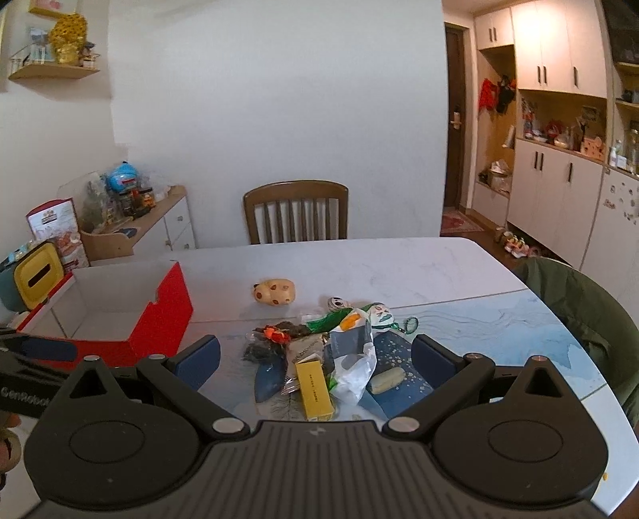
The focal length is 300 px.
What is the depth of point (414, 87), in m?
1.153
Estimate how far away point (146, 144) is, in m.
1.161
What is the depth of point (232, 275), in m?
0.637
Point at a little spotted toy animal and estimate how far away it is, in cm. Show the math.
Location: (274, 292)
Edges: (253, 294), (294, 290)
Span in pixels = √((294 − 253)² + (294 − 290)²) = 41 px
True span ≈ 7.4 cm
Distance from the camera = focal length × true span / span in pixels = 300 × 7.4 / 41 = 54.1 cm
